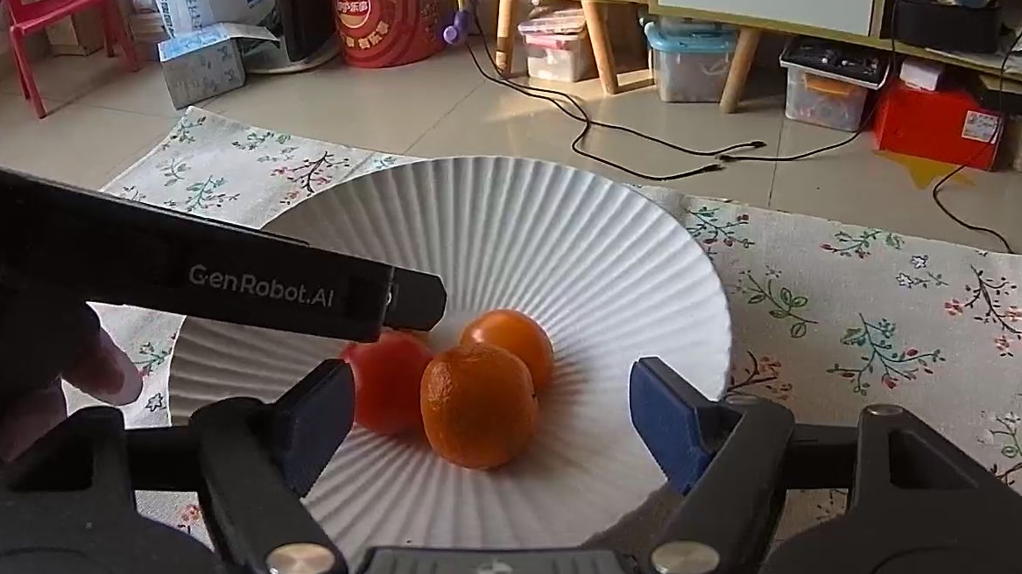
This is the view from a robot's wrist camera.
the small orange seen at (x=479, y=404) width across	3.8 centimetres
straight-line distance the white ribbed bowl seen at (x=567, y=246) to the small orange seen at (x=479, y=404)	10.3 centimetres
